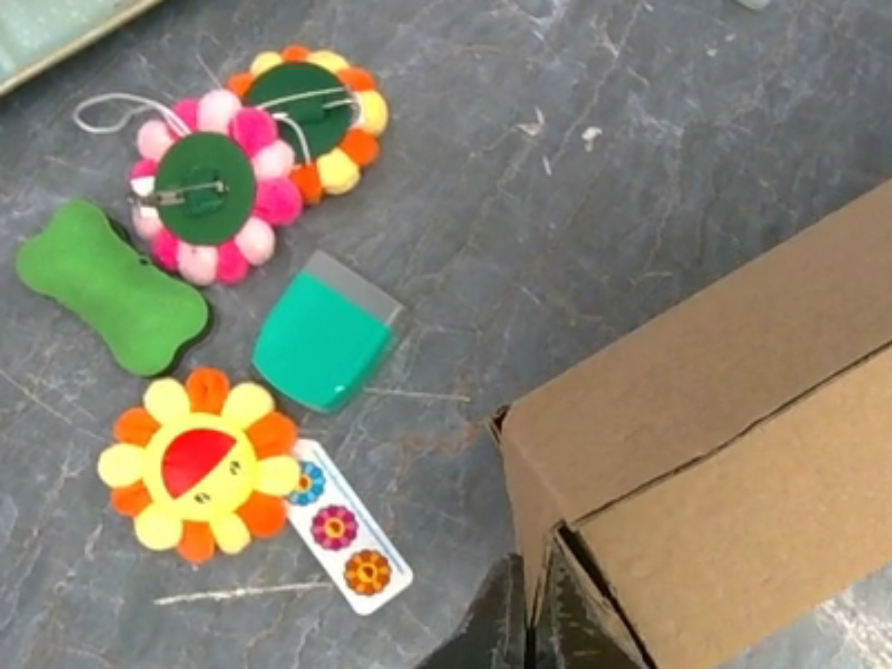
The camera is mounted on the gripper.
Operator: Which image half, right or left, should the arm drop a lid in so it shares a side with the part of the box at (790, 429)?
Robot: right
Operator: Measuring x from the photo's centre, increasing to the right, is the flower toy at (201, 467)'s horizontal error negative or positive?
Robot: negative
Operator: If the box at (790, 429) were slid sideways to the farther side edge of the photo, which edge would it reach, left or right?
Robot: left
